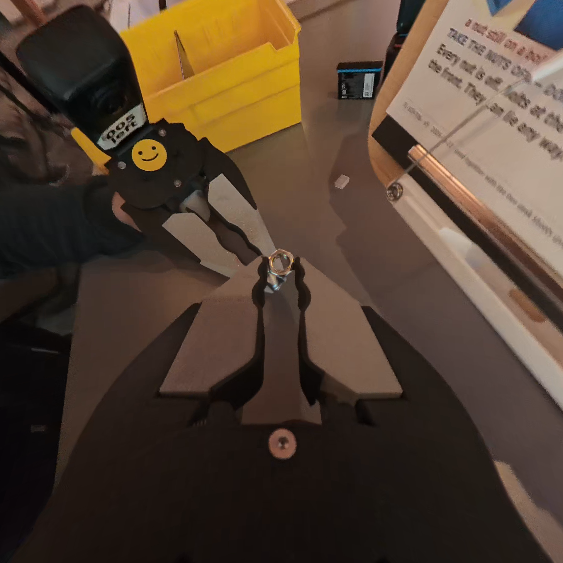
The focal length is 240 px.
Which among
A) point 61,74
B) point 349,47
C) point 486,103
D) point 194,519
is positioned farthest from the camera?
point 349,47

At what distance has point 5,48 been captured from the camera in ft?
10.70

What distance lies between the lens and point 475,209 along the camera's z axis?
0.442ft

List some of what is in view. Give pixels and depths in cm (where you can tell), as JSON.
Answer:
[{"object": "yellow bin", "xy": [219, 79], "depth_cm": 26.5}, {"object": "nut", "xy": [281, 262]}, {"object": "small black box", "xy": [359, 80], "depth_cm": 31.6}, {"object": "bolt", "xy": [274, 285], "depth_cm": 20.8}, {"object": "small white block", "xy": [341, 182], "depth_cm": 28.5}]

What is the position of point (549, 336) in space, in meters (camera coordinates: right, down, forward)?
(0.132, 0.027, 0.116)

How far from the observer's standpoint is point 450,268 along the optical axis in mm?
135

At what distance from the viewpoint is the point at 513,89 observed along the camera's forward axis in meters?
0.12

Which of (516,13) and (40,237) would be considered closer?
(516,13)

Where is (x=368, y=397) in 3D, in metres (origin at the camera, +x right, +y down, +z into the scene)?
(0.023, 0.031, 0.063)

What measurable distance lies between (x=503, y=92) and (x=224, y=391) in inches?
7.31

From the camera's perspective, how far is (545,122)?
0.354 ft

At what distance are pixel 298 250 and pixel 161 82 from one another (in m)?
0.41

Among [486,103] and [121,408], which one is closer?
[121,408]

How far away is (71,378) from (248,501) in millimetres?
327

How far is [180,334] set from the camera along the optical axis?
0.08 m

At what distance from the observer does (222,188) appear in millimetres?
192

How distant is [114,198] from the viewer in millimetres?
238

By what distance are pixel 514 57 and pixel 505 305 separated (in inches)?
4.71
